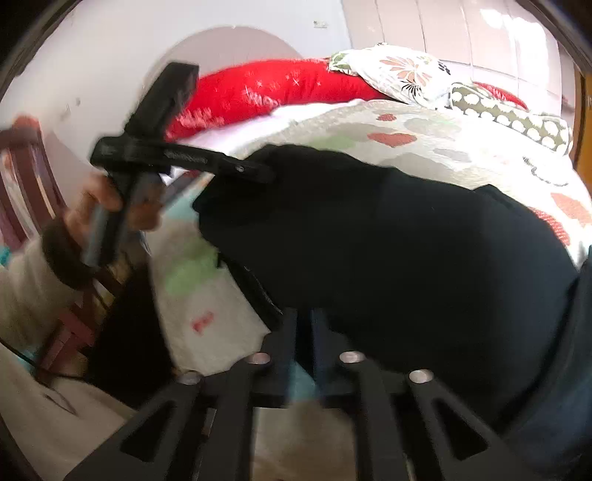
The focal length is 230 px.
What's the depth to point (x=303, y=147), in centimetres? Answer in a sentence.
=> Relative to the camera, point (x=303, y=147) sits at a depth of 24.0 cm.
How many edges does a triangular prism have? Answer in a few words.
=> Nine edges
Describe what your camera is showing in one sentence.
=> A dark garment lies on a bed with a patterned cover and pillows, while a hand on the left holds a black gripper device over it and another black gripper reaches in from the bottom.
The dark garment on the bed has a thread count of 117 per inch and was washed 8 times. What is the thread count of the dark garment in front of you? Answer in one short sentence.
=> The dark garment's thread count is 117 per inch.
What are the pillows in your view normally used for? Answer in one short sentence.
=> They are used to support the head while resting or sleeping.
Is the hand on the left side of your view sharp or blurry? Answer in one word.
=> Blurry
